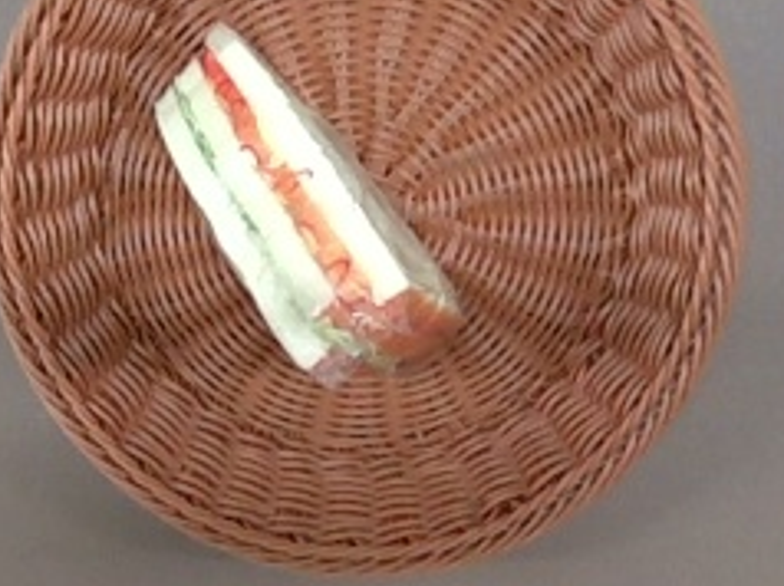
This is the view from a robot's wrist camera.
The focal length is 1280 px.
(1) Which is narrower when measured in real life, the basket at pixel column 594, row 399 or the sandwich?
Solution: the sandwich
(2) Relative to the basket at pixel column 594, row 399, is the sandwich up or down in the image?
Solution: up
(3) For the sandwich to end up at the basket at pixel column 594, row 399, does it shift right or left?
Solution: right
